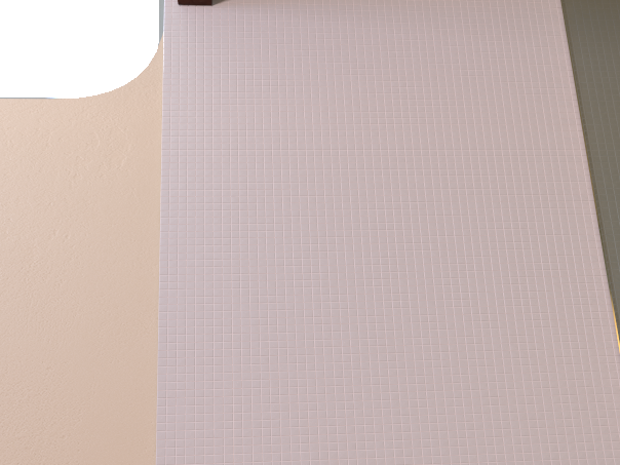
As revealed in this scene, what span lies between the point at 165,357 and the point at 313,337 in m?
0.34

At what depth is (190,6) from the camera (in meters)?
2.42

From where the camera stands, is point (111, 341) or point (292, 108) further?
point (292, 108)

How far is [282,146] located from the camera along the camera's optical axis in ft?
7.41

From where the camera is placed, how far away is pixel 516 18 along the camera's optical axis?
2474 mm

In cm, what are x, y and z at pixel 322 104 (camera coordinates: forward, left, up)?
(232, -3, 32)

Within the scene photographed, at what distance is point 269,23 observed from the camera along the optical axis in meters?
2.41

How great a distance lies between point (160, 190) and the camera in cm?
219

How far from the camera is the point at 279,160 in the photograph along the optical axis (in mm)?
2244

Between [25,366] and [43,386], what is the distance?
6 centimetres

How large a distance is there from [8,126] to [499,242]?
1.22 metres

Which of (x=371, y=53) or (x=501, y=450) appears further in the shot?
(x=371, y=53)

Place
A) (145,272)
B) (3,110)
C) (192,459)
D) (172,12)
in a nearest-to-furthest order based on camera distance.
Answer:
(192,459) → (145,272) → (3,110) → (172,12)

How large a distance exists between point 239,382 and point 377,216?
524mm

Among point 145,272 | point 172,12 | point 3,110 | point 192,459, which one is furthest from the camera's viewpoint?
point 172,12

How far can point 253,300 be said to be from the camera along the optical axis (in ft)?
6.88

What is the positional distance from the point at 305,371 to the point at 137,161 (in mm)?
657

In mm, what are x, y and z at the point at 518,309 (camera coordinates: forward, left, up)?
(2133, -494, -182)

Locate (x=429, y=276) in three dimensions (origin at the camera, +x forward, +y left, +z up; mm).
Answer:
(2151, -284, -105)

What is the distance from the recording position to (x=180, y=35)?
7.80 feet

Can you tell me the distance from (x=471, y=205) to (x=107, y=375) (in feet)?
3.13

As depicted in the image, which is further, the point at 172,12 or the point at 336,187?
the point at 172,12

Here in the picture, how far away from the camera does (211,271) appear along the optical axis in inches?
83.4
